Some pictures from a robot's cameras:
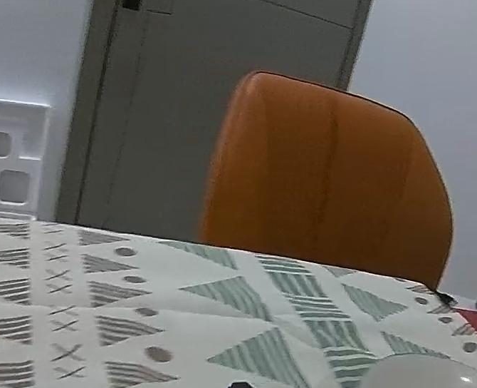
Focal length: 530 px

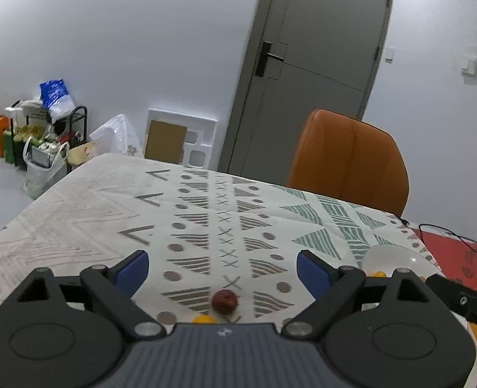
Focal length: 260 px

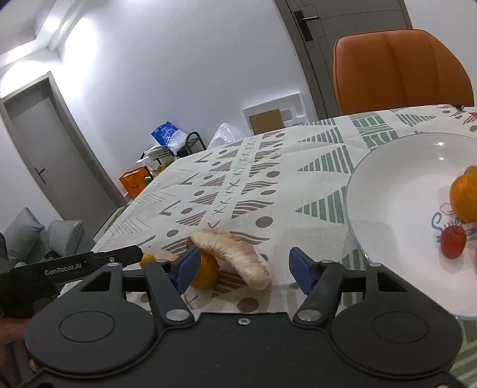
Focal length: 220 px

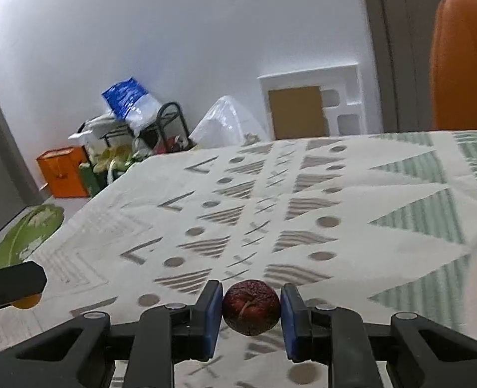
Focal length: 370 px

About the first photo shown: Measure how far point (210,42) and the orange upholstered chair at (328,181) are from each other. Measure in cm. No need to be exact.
About 94 cm apart.
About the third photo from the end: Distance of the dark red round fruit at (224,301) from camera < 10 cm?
nope
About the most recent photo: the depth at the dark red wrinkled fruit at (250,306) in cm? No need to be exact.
Estimated at 12 cm.
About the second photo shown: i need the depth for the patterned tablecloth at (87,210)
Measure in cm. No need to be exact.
Around 31 cm.
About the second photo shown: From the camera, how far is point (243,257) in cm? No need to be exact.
Its depth is about 30 cm.
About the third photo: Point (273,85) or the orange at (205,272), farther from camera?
Farther: point (273,85)
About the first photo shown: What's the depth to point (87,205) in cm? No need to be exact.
172 cm.
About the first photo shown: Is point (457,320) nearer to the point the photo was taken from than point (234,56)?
yep
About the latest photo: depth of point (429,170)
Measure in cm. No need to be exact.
It's about 32 cm away.
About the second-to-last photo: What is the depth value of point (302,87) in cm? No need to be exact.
Looks like 142 cm.
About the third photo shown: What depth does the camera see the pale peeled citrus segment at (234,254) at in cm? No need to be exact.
The pale peeled citrus segment at (234,254) sits about 18 cm away.
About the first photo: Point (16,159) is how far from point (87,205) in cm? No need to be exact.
Approximately 29 cm.
